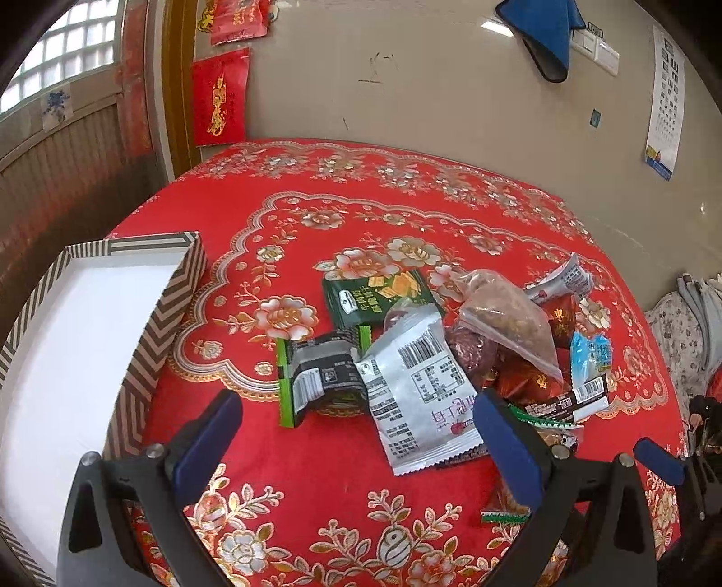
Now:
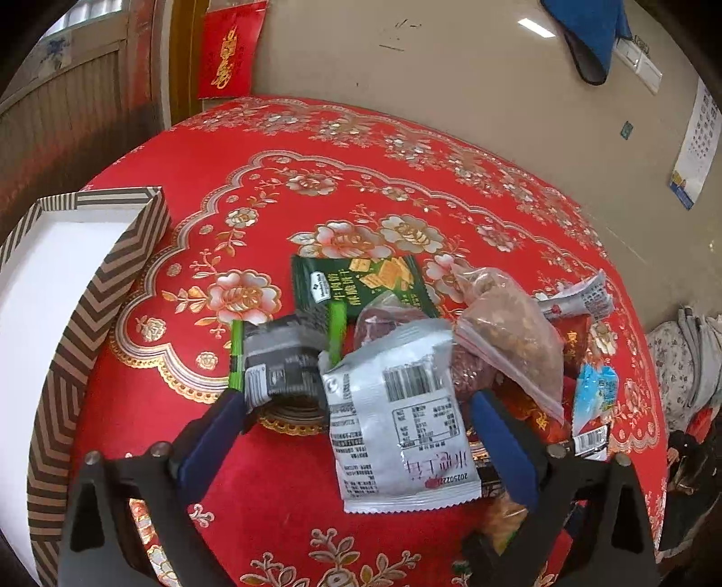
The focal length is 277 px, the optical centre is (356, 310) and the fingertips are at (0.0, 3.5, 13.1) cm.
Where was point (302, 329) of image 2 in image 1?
[344, 342]
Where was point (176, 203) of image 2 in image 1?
[207, 245]
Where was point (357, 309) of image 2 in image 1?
[381, 315]
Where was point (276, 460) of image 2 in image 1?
[333, 441]
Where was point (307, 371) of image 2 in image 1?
[353, 372]
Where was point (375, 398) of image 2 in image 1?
[398, 369]
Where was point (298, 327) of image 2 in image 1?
[341, 341]
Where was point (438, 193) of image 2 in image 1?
[431, 213]
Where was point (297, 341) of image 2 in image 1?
[342, 351]
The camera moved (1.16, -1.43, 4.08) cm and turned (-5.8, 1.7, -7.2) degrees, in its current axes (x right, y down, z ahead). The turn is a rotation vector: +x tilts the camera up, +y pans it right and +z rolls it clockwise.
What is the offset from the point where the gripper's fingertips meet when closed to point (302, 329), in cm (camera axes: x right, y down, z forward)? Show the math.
In image 1: (344, 342)
Lens distortion: small
Without the rotation = (344, 342) rotated by (5.8, -1.7, 7.2) degrees = (334, 312)
Parallax in x = 334 − 302 = 32 px
Pixels from centre = 334 − 356 = -22 px
Depth = (focal length × move right − pixels from centre × move ahead) / parallax = (277 × 1.16 − (-22) × 4.08) / 32 = (321.32 − (-89.76)) / 32 = 411.08 / 32 = 12.8 cm
Right of the camera = (x − centre x) × depth / focal length = (302 − 356) × 12.8 / 277 = -2.5 cm
Down from the camera = (y − centre y) × depth / focal length = (329 − 310) × 12.8 / 277 = 0.9 cm
Offset = (right, down, depth) − fingertips = (-2.5, 0.9, 12.8) − (0.0, 3.5, 13.1) = (-2.5, -2.6, -0.3) cm
Between the fingers? no
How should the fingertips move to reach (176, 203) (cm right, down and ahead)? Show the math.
In image 1: (207, 245)
Lens distortion: too large to triangulate
Estimated depth ≈ 19.9 cm
Right of the camera ≈ -16.3 cm
Down from the camera ≈ -9.7 cm
Offset = (right, down, depth) − fingertips = (-16.3, -9.7, 19.9) − (0.0, 3.5, 13.1) = (-16.3, -13.2, 6.8) cm
Between the fingers? no
